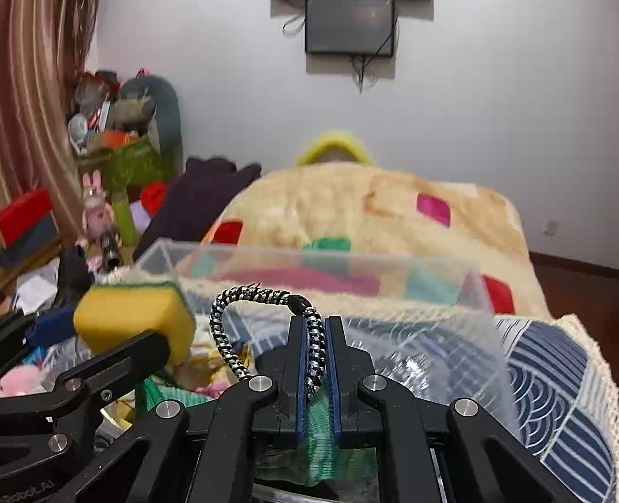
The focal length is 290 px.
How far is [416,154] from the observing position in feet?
4.33

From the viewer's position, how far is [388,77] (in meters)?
1.15

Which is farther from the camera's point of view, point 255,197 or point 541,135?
point 541,135

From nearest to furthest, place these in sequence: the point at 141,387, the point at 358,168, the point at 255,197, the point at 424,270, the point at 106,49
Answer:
the point at 141,387 < the point at 424,270 < the point at 255,197 < the point at 358,168 < the point at 106,49

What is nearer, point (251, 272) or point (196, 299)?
point (251, 272)

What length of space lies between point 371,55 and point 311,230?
99.6cm

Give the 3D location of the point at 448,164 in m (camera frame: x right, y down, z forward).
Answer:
(0.683, -0.430, 1.301)

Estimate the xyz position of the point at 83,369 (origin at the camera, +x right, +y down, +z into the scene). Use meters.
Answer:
(-0.082, 0.043, 0.078)

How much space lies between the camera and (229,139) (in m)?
1.50

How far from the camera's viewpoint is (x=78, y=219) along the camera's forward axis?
1327mm

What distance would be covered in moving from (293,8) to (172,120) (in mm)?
862

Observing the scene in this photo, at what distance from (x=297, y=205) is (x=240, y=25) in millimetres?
1200

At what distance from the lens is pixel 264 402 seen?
0.233 feet

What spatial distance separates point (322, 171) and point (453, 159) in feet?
3.00

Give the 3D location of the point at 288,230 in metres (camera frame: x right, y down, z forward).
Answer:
(-0.042, -0.040, 0.582)

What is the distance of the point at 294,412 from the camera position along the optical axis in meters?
0.07

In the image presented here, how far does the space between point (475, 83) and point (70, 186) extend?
2.15m

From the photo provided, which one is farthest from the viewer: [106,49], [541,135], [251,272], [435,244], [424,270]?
[106,49]

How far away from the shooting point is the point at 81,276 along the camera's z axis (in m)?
0.56

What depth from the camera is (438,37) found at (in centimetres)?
97.7

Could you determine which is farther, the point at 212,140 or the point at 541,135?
the point at 212,140

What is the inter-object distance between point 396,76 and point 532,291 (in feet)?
3.66

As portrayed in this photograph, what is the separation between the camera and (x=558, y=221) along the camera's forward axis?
1250 mm
